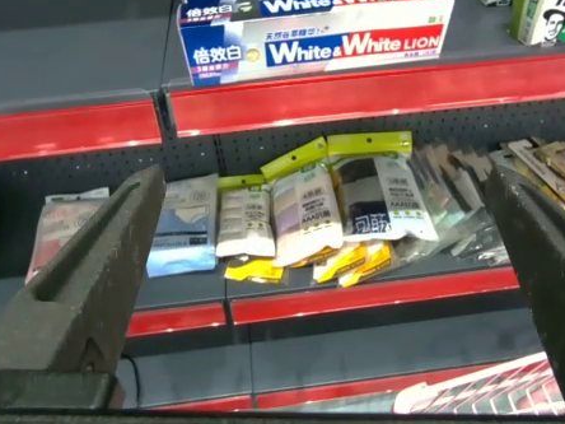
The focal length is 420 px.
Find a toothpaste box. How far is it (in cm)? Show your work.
Position in the image: (320, 31)
Opposite edges: (184, 47), (449, 17)
Size in pixels = √((449 - 184)² + (47 - 17)²) = 267 px
Actual size ≈ 22.4 cm
Depth = focal length · actual size / size in pixels = 420 · 22.4 / 267 = 35.2 cm
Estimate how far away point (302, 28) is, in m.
0.339
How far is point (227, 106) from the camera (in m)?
0.371
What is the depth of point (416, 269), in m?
0.671
